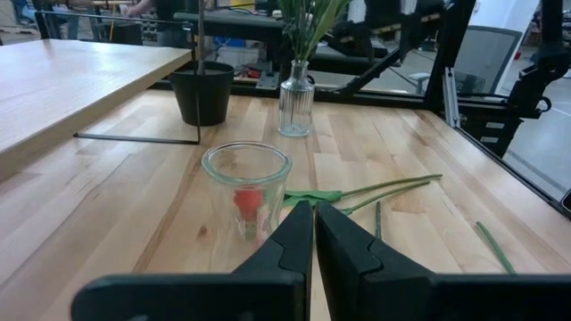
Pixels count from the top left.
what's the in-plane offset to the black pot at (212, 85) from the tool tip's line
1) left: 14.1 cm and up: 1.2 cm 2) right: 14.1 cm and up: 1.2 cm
1
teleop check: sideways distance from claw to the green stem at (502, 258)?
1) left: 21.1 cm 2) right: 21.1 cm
2
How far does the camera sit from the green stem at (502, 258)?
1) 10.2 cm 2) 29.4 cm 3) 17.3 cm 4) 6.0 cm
2
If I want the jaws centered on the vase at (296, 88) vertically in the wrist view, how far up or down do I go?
Up: 0.7 cm.
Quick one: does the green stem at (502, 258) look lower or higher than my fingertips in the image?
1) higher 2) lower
2
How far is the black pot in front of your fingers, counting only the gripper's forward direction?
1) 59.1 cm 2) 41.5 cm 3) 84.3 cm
2
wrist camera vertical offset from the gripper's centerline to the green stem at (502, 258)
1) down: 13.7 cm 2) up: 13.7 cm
1
